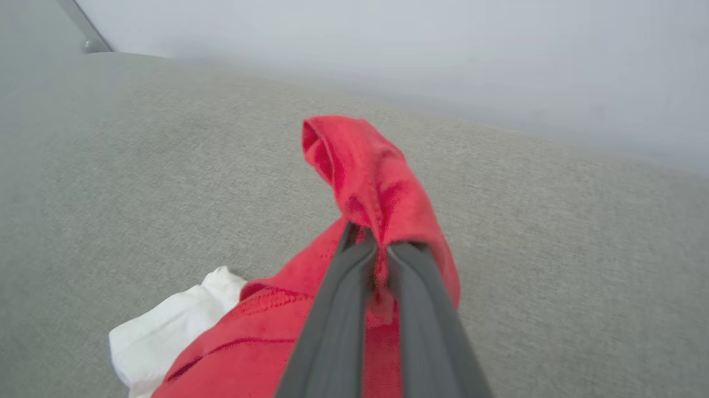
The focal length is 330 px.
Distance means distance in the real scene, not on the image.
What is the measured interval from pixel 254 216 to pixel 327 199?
0.211 ft

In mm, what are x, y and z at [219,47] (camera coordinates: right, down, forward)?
(-281, -317, 668)

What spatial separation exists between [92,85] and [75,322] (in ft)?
1.232

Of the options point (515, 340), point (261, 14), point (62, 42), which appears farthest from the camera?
point (62, 42)

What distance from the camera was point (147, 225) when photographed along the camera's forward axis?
29.4 cm

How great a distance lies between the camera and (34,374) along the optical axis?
0.237 meters

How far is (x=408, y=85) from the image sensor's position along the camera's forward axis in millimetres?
530

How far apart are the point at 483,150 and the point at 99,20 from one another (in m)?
0.980

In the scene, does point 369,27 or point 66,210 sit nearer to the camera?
point 66,210

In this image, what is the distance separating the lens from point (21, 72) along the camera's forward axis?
0.733m

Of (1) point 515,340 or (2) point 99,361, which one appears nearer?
(1) point 515,340

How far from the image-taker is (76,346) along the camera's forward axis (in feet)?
0.795

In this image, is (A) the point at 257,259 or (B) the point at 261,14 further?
(B) the point at 261,14

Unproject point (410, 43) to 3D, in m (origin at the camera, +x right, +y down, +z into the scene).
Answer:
(0.084, -0.236, 0.469)

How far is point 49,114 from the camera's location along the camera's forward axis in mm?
430

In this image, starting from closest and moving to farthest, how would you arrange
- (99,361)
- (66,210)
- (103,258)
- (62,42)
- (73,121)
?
(99,361) < (103,258) < (66,210) < (73,121) < (62,42)

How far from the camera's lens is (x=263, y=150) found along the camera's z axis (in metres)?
0.335

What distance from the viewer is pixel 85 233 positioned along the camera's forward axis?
0.298 metres

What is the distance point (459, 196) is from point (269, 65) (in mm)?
524

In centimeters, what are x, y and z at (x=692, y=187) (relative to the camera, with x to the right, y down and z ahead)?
(31.8, -1.0, 27.0)

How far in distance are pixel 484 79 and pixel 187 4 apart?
0.574 meters

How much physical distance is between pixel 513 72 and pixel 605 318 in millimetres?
352

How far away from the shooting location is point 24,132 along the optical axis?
411mm
